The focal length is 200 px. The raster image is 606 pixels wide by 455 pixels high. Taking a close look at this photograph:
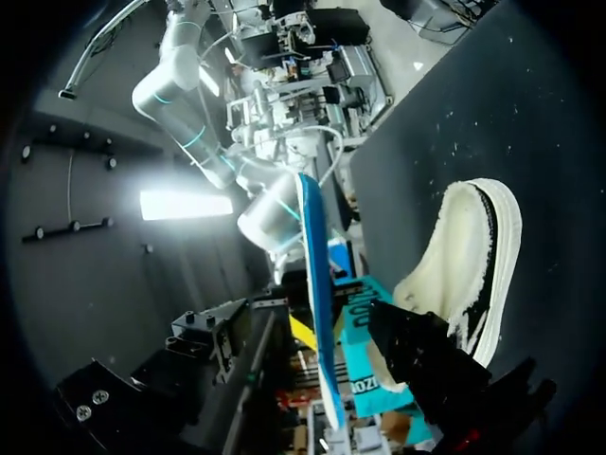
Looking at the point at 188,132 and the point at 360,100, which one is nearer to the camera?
the point at 188,132

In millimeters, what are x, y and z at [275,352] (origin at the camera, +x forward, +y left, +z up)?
(4064, 783, -2804)

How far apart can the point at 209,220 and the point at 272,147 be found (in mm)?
2303

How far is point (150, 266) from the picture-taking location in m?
2.045

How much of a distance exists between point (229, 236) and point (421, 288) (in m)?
4.704

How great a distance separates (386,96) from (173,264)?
343.7 centimetres

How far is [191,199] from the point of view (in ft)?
7.885

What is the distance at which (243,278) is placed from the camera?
194.53 inches

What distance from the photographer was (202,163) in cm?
54.3

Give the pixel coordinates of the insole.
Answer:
(313, 285)

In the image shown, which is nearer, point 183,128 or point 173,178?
point 183,128

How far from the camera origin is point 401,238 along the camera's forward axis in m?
0.382

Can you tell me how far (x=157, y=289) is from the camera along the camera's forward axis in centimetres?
210.7

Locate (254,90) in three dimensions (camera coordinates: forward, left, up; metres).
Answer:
(1.507, 0.516, 1.352)

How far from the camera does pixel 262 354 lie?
3.694 metres

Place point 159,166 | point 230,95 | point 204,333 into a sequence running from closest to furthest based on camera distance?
point 204,333
point 159,166
point 230,95

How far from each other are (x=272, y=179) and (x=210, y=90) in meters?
4.541

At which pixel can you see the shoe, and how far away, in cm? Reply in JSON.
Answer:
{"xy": [464, 265], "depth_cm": 17.2}

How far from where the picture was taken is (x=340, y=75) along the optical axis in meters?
1.390
